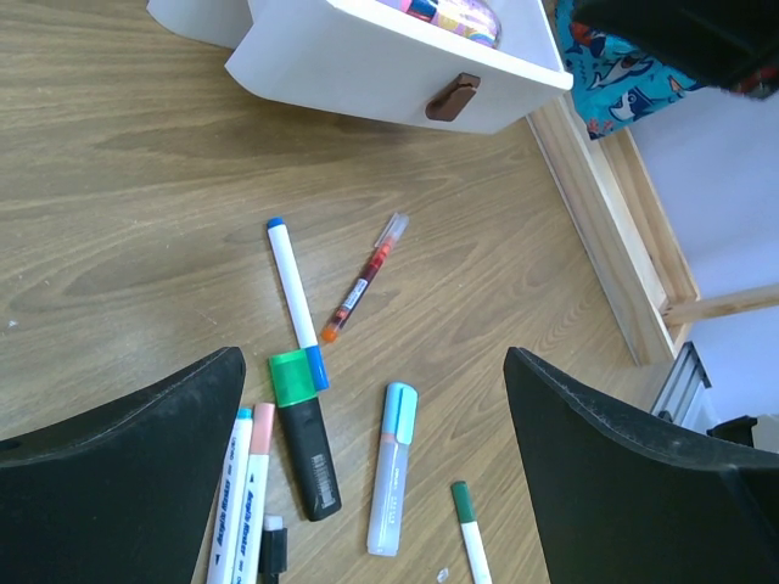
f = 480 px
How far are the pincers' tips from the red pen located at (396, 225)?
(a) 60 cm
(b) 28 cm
(b)
